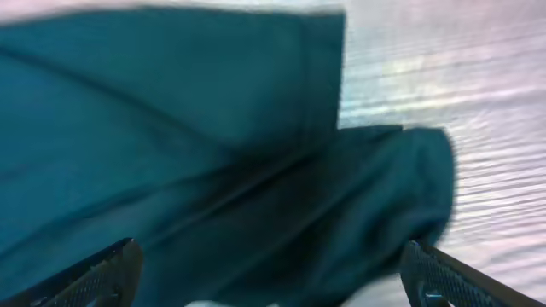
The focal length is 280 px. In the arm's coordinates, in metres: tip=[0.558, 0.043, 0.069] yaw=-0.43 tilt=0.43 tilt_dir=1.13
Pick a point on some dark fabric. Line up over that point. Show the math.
Dark fabric: at (175, 148)
Where the gripper would land: (269, 210)
Offset right in the picture ≈ -0.057 m
Offset up in the picture ≈ 0.036 m
Picture right, in the arm's axes = (cos(yaw), sin(yaw)) = (cos(-0.43), sin(-0.43)) = (0.909, -0.417)
Picture up, in the arm's axes = (-sin(yaw), cos(yaw)) = (0.417, 0.909)
Move = offset right × picture right + offset up × picture up = -0.057 × (0.909, -0.417) + 0.036 × (0.417, 0.909) = (-0.037, 0.056) m
Goal = tip + move = (0.558, 0.043) + (-0.037, 0.056) = (0.521, 0.099) m
Length of the move = √((-0.037)² + 0.056²) = 0.067 m
Lined up already (within 0.02 m)? 0.067 ≥ 0.02, so no
